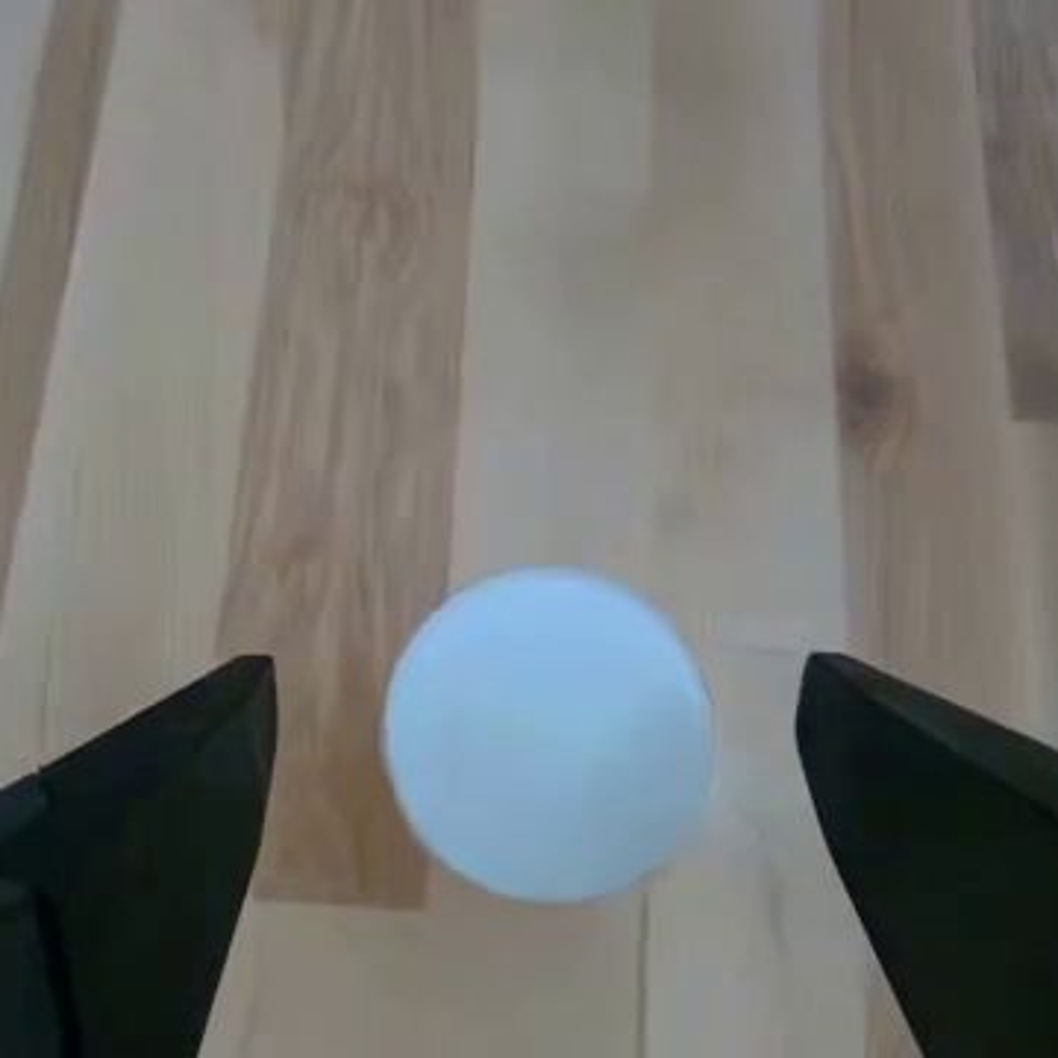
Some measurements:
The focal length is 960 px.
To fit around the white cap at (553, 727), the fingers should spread 4.5 centimeters.
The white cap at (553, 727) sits 13.1 centimeters from the camera.
